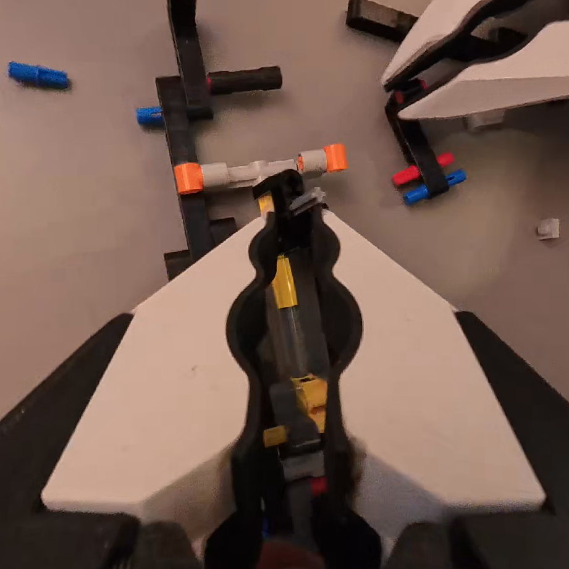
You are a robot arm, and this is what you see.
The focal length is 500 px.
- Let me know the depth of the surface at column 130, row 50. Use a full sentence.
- The camera sees the surface at column 130, row 50 at a depth of 0.163 metres.
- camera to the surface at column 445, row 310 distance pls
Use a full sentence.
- The range from the camera to the surface at column 445, row 310 is 0.094 metres.
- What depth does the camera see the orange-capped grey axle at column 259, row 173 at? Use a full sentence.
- From the lens, the orange-capped grey axle at column 259, row 173 is about 0.161 metres away.
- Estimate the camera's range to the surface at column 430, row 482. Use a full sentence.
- The distance from the camera to the surface at column 430, row 482 comes out to 0.066 metres.
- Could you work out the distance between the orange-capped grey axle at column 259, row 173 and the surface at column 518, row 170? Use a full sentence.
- As the crow flies, the orange-capped grey axle at column 259, row 173 to the surface at column 518, row 170 is 0.118 metres.
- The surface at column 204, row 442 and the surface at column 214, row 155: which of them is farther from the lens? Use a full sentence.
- Between the surface at column 214, row 155 and the surface at column 204, row 442, the one that lies farther from the camera is the surface at column 214, row 155.
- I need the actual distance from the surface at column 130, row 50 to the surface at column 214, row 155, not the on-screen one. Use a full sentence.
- A straight line from the surface at column 130, row 50 to the surface at column 214, row 155 would be 0.043 metres long.
